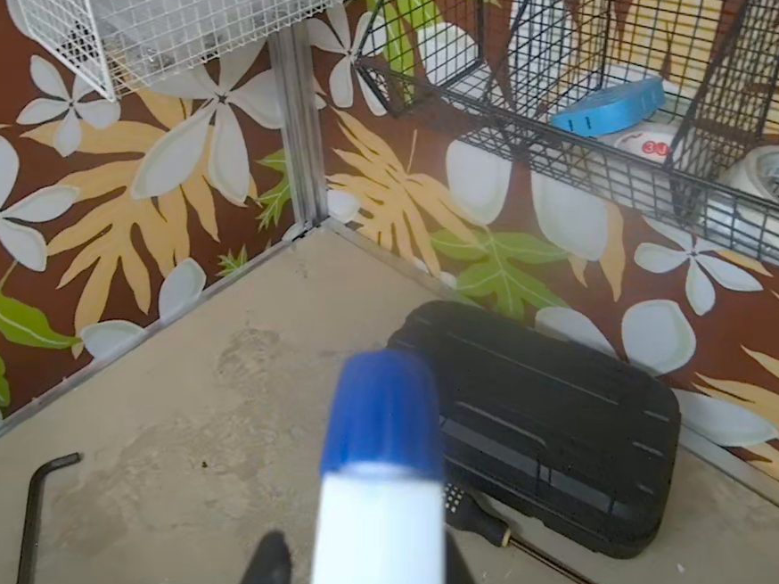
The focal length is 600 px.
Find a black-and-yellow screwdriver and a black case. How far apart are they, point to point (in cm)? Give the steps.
Black-and-yellow screwdriver: at (463, 510), depth ≈ 48.3 cm
Black case: at (559, 421), depth ≈ 48.3 cm
Difference across the image ≈ 10.2 cm
Depth difference = 48.3 - 48.3 = 0.0 cm
Straight-line distance = √(difference across the image² + depth difference²) = √(10.2² + 0.0²) = 10.2 cm
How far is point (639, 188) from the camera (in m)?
0.323
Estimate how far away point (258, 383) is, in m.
0.628
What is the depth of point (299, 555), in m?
0.490
